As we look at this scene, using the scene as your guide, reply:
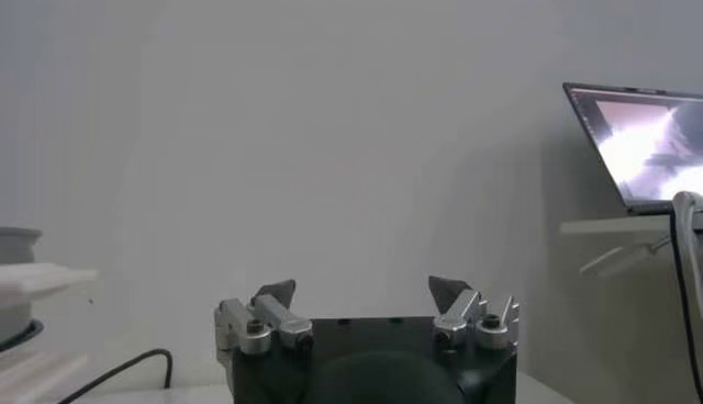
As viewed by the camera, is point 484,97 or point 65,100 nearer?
point 65,100

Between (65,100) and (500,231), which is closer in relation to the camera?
(65,100)

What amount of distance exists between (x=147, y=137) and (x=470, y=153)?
0.507 meters

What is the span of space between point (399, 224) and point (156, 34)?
0.461 m

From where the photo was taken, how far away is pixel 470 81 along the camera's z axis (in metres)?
0.631

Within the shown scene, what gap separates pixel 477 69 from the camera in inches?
25.06

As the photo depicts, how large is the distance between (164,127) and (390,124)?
34.2 centimetres

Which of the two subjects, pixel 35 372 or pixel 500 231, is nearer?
pixel 35 372

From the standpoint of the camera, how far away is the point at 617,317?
26.47 inches

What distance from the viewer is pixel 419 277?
0.587m

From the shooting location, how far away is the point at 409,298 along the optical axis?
0.581 m

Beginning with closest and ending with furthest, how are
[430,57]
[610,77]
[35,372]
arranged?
[35,372], [430,57], [610,77]

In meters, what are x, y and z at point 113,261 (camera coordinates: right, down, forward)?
(-0.326, 0.072, 0.486)

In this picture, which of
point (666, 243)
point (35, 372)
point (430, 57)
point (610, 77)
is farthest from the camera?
point (610, 77)

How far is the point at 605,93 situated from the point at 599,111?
51 mm

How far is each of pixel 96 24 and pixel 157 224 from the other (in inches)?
11.56

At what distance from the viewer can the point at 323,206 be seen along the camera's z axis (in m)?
0.558

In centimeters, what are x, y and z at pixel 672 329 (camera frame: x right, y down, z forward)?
(61.8, 23.5, 69.4)

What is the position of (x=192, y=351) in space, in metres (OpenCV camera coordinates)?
(-0.226, 0.200, 0.503)

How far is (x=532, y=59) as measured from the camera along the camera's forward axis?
2.182ft

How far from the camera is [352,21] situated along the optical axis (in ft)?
1.921

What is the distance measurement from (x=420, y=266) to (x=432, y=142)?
0.680 ft

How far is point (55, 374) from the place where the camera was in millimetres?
218
